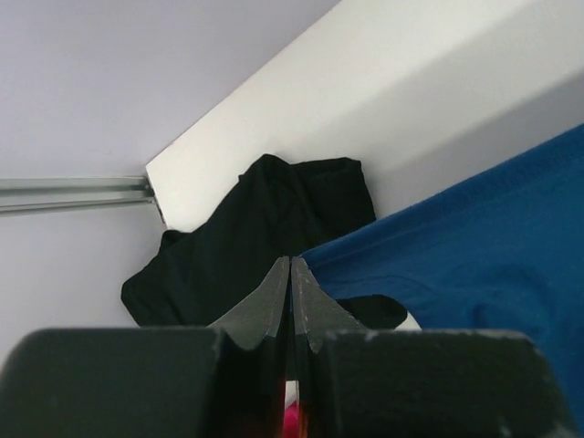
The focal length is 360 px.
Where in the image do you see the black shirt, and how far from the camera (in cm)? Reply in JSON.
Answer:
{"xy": [246, 237], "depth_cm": 34.0}

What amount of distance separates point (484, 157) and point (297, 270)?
19.4 cm

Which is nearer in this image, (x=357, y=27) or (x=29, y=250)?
(x=357, y=27)

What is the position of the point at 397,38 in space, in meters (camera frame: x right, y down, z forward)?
(0.079, -0.142, 0.272)

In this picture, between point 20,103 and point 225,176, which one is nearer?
point 20,103

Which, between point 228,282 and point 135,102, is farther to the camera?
point 228,282

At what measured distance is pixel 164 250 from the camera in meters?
0.41

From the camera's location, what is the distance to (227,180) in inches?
14.89

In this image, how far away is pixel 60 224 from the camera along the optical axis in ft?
1.31

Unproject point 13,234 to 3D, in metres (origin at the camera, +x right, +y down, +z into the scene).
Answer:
(-0.283, 0.009, 0.357)

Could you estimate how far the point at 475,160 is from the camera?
0.25 m

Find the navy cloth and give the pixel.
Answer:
(474, 246)

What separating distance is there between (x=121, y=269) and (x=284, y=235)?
9.33 inches

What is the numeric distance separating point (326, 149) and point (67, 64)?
20.2 cm

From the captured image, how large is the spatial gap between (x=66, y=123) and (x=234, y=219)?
16.6 centimetres

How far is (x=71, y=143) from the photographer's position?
0.34 m

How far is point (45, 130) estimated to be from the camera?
0.30 meters

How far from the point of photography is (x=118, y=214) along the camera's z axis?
1.510 ft

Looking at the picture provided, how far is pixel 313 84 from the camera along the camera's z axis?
31.3cm
